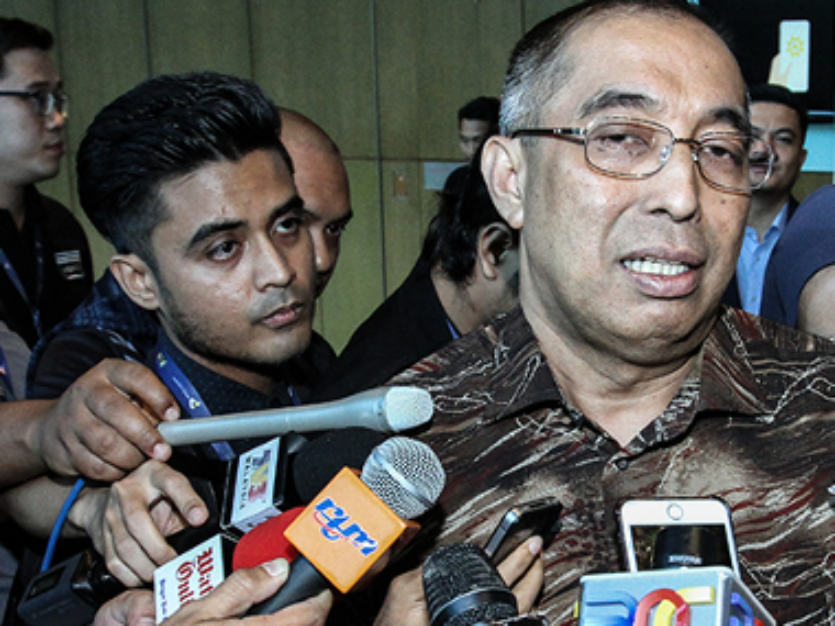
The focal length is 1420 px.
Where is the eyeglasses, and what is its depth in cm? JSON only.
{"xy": [658, 150], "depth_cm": 86.2}
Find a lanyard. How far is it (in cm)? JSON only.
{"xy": [3, 251], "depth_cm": 206.9}
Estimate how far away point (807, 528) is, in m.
0.905
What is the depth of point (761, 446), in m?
0.915
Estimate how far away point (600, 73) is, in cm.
85.3
